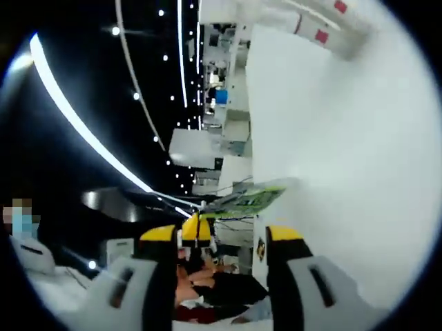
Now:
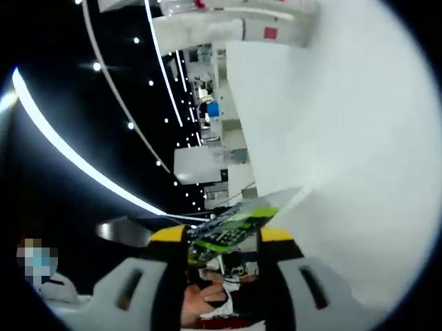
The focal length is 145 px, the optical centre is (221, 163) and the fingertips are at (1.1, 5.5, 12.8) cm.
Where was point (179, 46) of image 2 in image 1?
[224, 19]
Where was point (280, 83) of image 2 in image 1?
[309, 85]
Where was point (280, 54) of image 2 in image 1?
[316, 59]
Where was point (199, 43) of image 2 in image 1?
[233, 25]
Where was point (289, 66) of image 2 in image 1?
[323, 72]
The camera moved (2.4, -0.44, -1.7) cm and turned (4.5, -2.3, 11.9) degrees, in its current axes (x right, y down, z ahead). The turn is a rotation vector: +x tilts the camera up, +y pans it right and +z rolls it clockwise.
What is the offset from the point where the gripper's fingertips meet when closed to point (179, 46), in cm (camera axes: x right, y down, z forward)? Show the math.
Match in image 1: (224, 19)
Lens distortion: too large to triangulate
Depth by eye ≈ 13.5 cm
Right of the camera ≈ -5.4 cm
Down from the camera ≈ -15.2 cm
Offset = (right, down, depth) − fingertips = (-5.4, -15.2, 13.5) − (1.1, 5.5, 12.8) = (-6.5, -20.7, 0.7) cm
Would the fingertips close on that exact spot? no
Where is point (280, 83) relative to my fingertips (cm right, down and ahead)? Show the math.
Match in image 1: (309, 85)
Lens distortion: too large to triangulate
Depth by eye ≈ 20.5 cm
Right of the camera ≈ 10.1 cm
Down from the camera ≈ -13.8 cm
Offset = (right, down, depth) − fingertips = (10.1, -13.8, 20.5) − (1.1, 5.5, 12.8) = (9.0, -19.3, 7.7) cm
Would the fingertips close on that exact spot? no
